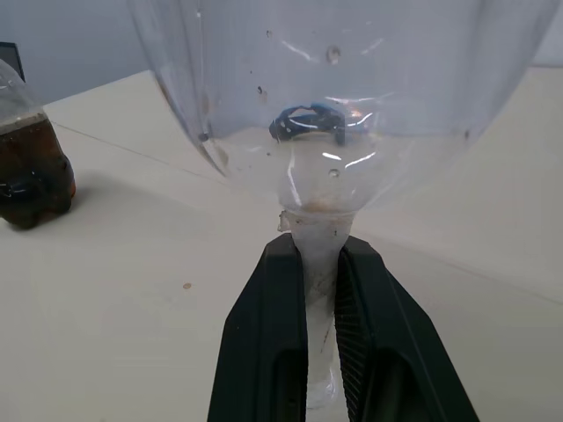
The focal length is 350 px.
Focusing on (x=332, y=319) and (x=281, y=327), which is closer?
(x=281, y=327)

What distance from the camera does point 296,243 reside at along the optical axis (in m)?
0.079

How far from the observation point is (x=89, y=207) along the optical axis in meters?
0.282

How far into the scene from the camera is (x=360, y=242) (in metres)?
0.083

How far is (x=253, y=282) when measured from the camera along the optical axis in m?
0.069

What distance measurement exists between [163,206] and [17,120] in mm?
116

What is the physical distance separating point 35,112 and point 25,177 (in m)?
0.050

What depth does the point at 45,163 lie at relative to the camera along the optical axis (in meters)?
0.259

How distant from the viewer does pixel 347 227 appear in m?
0.079

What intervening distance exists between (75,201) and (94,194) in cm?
1.6

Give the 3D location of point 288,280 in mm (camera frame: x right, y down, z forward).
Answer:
(2, 13, 68)

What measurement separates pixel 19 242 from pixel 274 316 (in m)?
0.271

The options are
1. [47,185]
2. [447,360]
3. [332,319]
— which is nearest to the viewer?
[447,360]

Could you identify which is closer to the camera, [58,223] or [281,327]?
[281,327]

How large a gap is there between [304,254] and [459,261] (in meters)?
0.155

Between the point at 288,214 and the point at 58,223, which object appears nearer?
the point at 288,214

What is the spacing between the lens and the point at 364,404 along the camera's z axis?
0.214 feet

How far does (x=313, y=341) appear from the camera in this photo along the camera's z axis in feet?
0.299

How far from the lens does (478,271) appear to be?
0.629 feet

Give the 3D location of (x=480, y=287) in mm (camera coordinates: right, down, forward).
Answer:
(107, 40, 182)

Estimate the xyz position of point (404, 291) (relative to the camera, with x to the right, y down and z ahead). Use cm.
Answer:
(2.5, 1.6, 6.9)

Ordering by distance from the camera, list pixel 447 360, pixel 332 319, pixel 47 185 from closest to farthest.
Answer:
pixel 447 360 < pixel 332 319 < pixel 47 185
